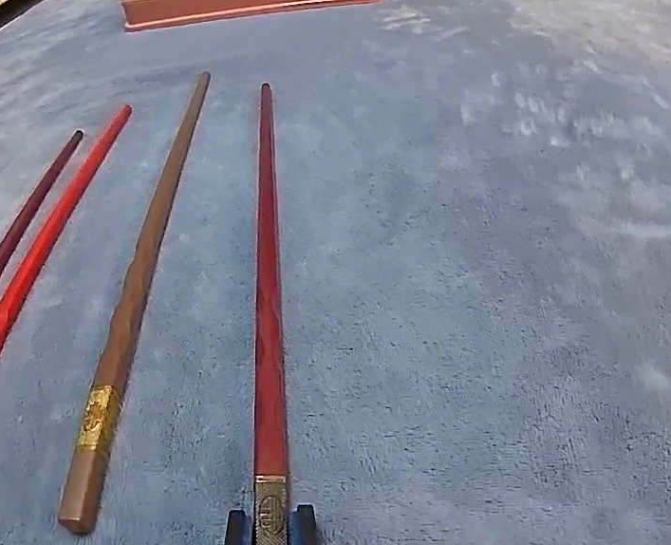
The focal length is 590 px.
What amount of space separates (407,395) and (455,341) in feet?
0.070

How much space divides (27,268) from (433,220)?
0.455ft

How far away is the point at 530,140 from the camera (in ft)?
0.715

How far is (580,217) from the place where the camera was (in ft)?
0.600

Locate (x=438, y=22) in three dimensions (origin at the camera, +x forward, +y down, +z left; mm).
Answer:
(320, -148, -62)

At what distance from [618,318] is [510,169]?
0.074 metres

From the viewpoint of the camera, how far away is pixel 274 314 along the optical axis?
162 millimetres

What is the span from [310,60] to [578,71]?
0.134m

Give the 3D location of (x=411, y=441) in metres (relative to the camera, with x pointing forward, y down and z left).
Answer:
(0.131, 0.038, -0.018)

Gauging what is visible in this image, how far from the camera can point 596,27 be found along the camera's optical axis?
0.315 meters

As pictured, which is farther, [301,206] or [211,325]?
[301,206]

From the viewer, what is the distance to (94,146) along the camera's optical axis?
253 millimetres

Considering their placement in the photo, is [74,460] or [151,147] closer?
[74,460]

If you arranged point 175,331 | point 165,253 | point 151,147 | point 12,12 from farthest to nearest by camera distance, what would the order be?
1. point 12,12
2. point 151,147
3. point 165,253
4. point 175,331

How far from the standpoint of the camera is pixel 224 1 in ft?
1.207

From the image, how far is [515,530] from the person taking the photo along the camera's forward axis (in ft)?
0.368

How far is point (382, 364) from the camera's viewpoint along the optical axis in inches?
5.81
